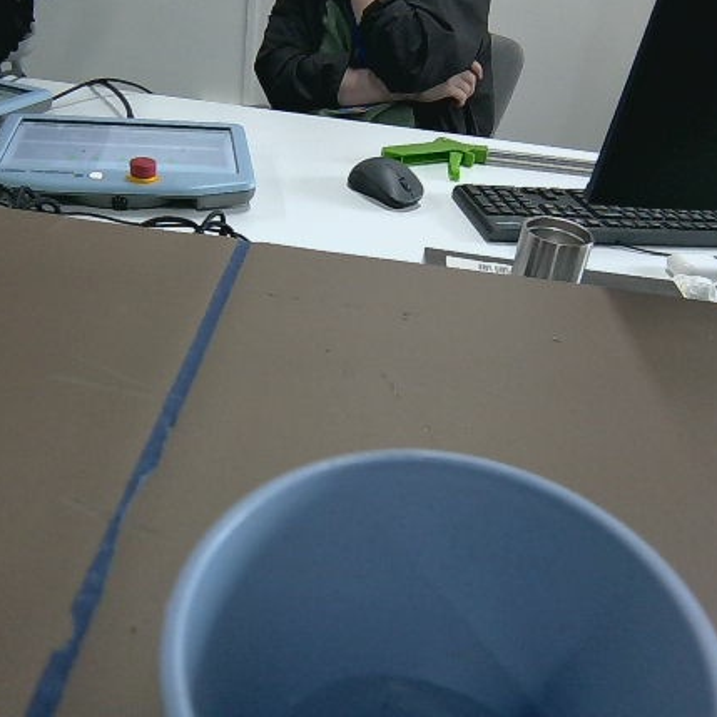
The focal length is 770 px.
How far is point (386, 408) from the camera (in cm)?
42.7
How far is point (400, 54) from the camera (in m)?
1.28
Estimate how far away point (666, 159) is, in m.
0.63
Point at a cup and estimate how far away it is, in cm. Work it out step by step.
Location: (552, 244)
Edge pixels: (517, 243), (588, 254)
Apparent size = √((588 − 517)² + (254 − 243)²) = 72 px
Real size ≈ 5.6 cm
Distance from the camera = focal length × real size ÷ apparent size = 770 × 5.6 ÷ 72 = 59.9 cm
